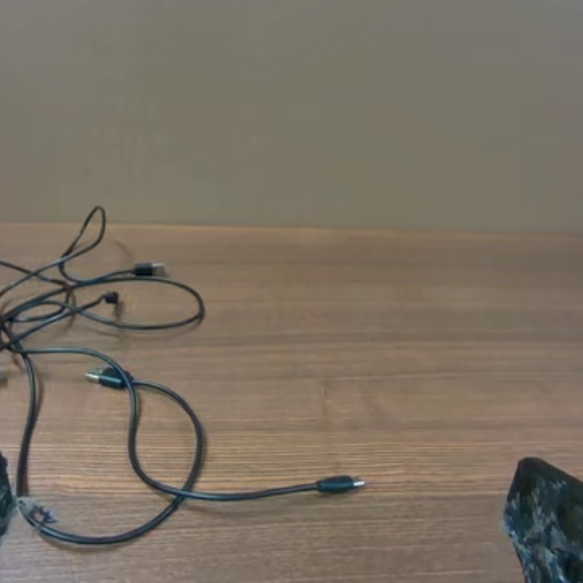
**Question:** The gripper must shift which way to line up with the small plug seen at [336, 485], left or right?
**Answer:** right

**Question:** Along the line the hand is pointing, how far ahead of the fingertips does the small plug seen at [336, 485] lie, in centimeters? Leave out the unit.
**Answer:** 14.7

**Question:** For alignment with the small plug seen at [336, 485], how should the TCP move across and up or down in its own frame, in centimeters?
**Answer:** 3.9 right, then 15.5 down

